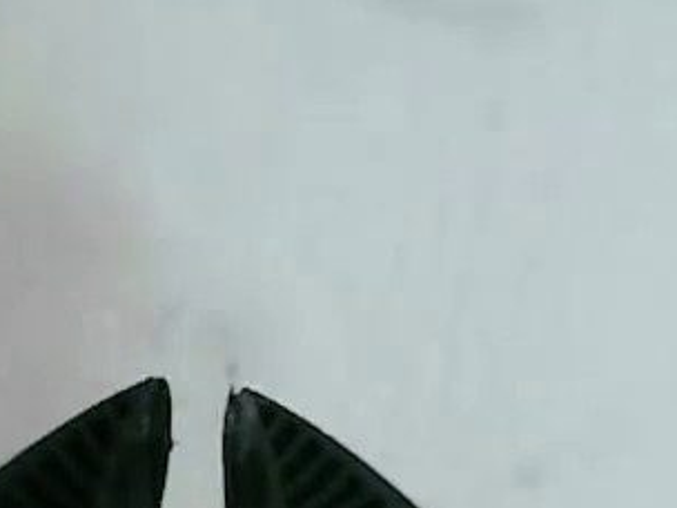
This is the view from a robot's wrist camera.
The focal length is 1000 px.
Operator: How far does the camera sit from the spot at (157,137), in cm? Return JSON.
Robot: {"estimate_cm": 18.0}
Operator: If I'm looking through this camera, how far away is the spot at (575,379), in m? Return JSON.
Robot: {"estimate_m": 0.194}
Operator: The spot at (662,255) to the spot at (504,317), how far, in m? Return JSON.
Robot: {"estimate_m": 0.033}
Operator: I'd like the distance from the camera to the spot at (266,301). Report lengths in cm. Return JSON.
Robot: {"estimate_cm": 18.3}
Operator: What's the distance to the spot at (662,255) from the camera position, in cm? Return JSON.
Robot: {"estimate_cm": 19.8}
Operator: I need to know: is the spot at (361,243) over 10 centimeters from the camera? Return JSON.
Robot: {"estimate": true}
